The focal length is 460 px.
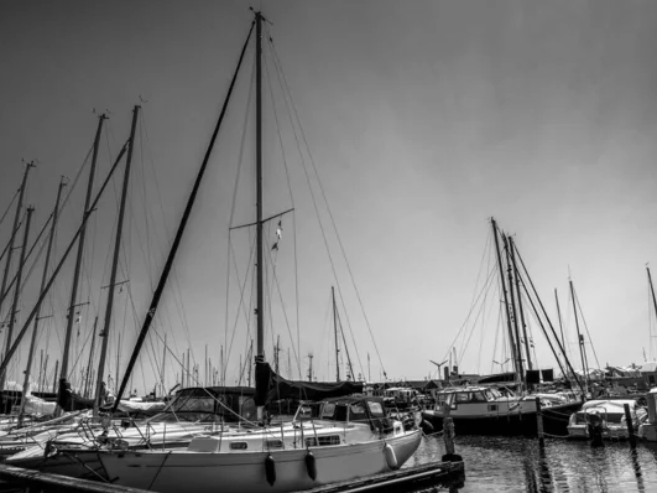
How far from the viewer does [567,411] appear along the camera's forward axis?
3183 centimetres

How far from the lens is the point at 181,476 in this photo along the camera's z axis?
36.1 ft

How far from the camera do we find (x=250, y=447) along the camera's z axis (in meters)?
12.1

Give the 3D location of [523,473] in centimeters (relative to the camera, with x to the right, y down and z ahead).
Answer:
(758, 881, 1770)

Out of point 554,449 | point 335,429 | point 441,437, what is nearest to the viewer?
point 335,429

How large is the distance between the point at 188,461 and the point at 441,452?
1909 cm

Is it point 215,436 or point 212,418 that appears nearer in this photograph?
point 215,436

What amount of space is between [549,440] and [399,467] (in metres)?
15.5

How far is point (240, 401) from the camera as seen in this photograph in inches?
612

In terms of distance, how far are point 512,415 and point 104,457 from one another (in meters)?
26.4

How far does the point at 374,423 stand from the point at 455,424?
18575 mm

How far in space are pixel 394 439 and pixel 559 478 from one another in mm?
6395

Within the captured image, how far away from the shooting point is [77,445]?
38.0 feet

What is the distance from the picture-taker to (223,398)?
50.7 ft

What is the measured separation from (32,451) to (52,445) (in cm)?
119

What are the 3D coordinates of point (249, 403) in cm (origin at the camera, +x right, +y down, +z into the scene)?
(-266, 530, 1572)

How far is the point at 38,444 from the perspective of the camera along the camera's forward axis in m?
13.1

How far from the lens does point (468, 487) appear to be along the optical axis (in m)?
15.5

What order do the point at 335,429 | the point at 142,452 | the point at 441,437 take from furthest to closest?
the point at 441,437 → the point at 335,429 → the point at 142,452

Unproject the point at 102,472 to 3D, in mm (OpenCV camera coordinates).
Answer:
(-5235, 5240, 10892)

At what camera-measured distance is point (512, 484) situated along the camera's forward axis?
52.1ft

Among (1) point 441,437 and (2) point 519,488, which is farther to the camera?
(1) point 441,437

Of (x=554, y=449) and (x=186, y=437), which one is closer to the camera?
(x=186, y=437)
